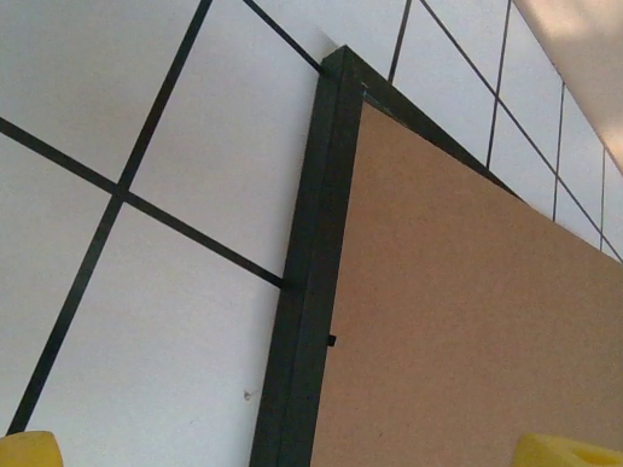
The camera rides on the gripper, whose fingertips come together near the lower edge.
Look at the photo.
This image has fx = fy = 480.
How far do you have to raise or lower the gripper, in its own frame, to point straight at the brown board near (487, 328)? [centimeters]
It's 5.7 cm down.
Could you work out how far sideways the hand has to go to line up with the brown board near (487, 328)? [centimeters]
From here, 10.4 cm to the right.
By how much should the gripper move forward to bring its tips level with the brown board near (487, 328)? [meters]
Something like 0.139 m.
